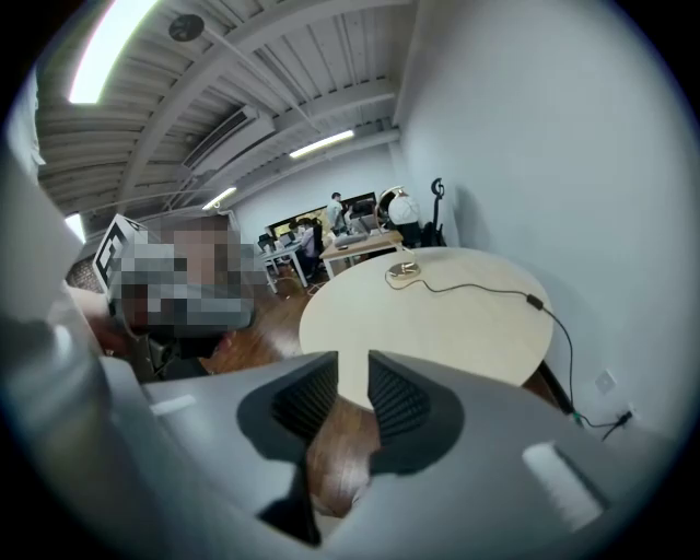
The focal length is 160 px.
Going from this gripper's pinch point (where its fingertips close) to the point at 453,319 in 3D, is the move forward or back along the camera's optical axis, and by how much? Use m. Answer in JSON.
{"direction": "forward", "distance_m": 0.316}

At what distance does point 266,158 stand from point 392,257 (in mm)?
3993

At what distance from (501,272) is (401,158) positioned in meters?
3.610

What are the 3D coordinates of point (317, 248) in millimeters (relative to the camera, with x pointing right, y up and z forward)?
(-591, 450, 2861)

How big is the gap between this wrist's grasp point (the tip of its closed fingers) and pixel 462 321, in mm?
447

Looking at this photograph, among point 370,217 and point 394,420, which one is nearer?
point 394,420

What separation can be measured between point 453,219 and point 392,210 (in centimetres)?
153.1

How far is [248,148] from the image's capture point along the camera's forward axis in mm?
2100

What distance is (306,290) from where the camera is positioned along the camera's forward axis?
9.040ft

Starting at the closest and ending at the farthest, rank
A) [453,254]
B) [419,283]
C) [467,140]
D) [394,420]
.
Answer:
[394,420] → [419,283] → [453,254] → [467,140]

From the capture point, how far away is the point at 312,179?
3.830 meters

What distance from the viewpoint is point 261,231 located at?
4.602 meters

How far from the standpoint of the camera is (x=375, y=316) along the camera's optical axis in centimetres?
54.2

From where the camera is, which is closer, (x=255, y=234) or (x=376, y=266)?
(x=376, y=266)

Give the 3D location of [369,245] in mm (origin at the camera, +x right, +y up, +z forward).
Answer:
(158, 254, 1436)

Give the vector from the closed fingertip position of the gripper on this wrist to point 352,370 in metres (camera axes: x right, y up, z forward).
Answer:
(0.011, -0.183, 0.264)

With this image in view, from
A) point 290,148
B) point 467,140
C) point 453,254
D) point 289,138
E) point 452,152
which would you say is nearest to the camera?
point 453,254

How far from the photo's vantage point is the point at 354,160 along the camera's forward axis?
3522 millimetres

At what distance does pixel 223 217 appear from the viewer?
423.1cm

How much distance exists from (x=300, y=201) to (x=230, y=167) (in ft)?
6.361

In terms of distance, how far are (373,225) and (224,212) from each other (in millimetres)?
4853

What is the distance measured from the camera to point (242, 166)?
2968 millimetres

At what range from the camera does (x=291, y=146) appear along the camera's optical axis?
3012mm

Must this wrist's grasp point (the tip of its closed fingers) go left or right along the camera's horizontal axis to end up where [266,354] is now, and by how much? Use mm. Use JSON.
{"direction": "left", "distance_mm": 891}

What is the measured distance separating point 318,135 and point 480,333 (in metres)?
4.163

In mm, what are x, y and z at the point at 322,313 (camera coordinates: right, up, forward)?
(-117, -157, 645)

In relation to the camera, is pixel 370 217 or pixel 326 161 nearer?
pixel 370 217
